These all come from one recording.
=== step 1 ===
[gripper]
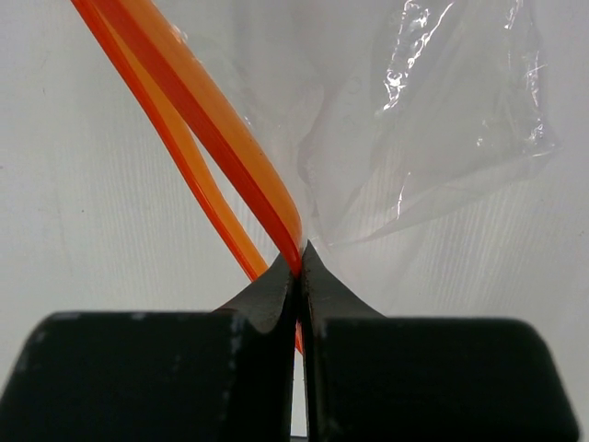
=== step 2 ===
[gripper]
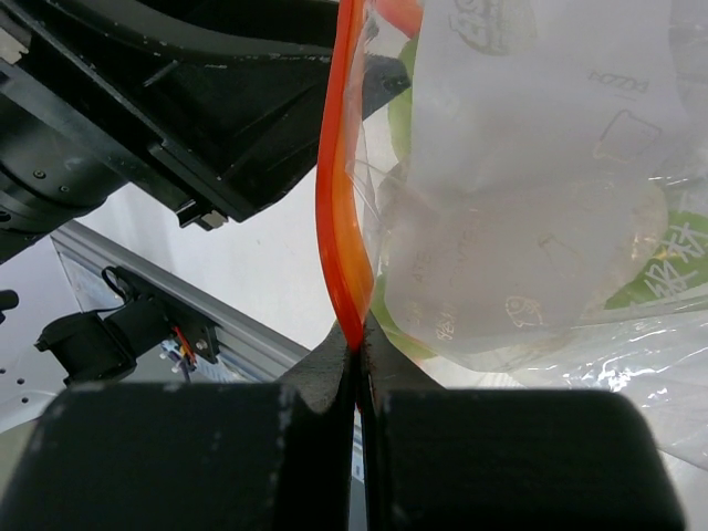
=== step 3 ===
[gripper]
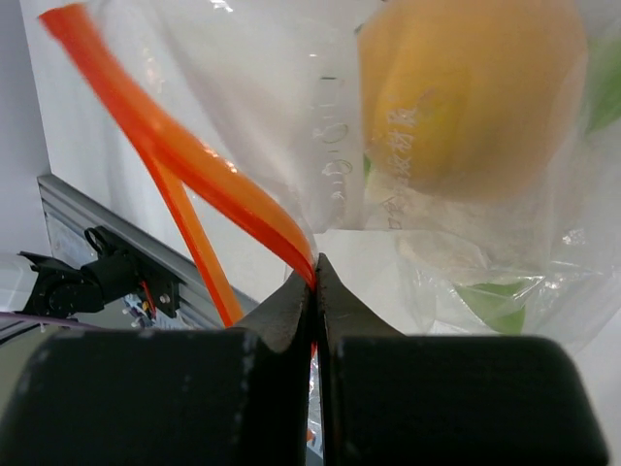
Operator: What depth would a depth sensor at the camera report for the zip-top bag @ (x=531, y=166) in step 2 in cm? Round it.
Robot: 21 centimeters
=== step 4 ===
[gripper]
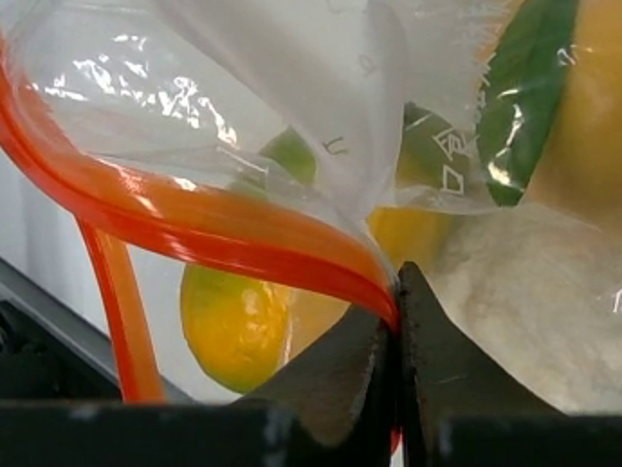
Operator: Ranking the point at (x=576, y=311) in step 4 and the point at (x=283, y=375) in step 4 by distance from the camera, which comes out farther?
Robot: the point at (x=576, y=311) in step 4
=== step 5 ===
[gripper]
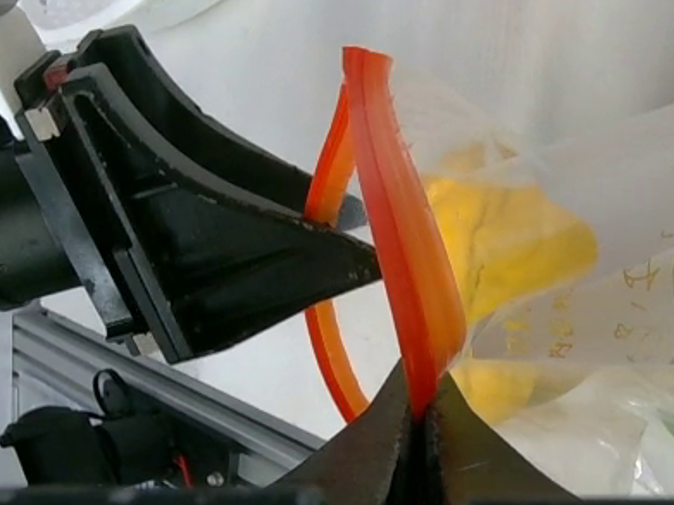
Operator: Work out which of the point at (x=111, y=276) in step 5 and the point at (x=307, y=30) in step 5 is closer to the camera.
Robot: the point at (x=111, y=276) in step 5
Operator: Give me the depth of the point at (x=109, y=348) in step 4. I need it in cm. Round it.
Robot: 56 centimeters
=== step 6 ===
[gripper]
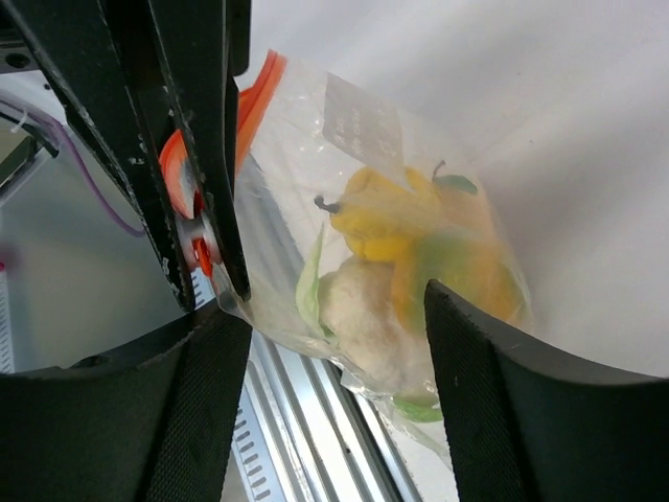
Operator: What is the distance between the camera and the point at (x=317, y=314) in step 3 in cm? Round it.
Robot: 10 centimeters
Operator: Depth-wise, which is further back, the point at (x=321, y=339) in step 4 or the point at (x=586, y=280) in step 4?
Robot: the point at (x=586, y=280) in step 4
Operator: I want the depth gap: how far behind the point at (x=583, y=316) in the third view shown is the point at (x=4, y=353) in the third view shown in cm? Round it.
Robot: 52 centimeters
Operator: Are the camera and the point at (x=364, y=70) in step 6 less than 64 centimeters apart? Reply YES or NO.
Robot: YES
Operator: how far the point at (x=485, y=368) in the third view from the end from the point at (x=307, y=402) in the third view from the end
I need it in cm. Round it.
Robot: 3 centimeters
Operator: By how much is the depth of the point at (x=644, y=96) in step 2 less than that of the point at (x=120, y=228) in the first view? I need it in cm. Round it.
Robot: 12 centimeters
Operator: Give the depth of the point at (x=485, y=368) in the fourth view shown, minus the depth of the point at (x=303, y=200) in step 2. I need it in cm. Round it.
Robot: -22 centimeters
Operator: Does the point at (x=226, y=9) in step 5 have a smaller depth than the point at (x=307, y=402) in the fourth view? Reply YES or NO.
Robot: NO
